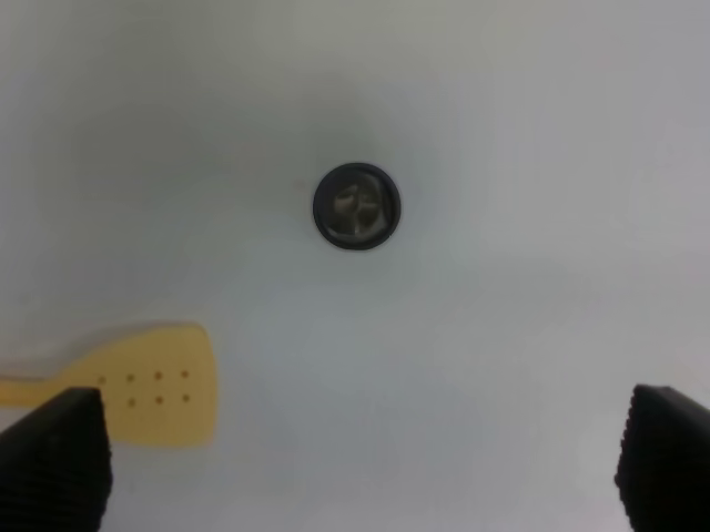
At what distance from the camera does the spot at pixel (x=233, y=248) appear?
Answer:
10.6 in, roughly.
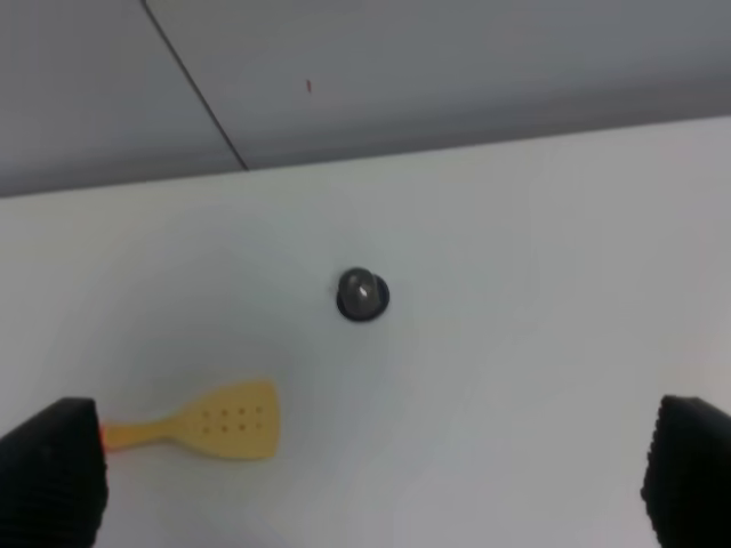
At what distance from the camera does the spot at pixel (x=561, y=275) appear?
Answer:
17.3 in, roughly.
